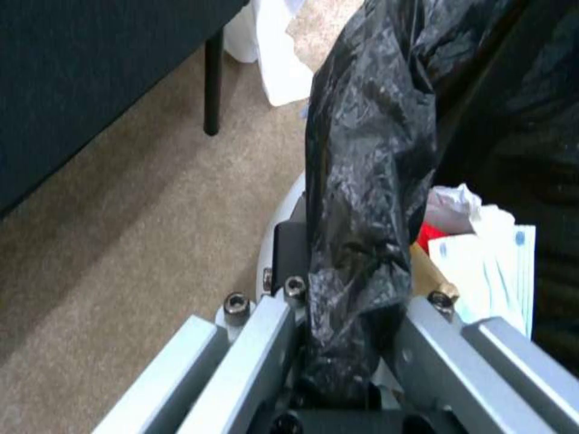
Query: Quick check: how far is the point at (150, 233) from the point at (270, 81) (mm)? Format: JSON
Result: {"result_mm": 294}
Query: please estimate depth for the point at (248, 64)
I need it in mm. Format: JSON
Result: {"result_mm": 601}
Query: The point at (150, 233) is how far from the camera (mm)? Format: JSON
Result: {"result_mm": 439}
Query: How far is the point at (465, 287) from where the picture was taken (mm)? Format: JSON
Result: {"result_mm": 189}
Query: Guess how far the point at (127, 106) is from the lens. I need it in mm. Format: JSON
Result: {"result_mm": 276}
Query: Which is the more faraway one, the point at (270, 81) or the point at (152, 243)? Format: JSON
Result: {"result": "point at (270, 81)"}
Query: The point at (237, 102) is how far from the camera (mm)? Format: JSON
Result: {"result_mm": 565}
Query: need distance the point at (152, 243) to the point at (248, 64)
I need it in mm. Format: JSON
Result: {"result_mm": 333}
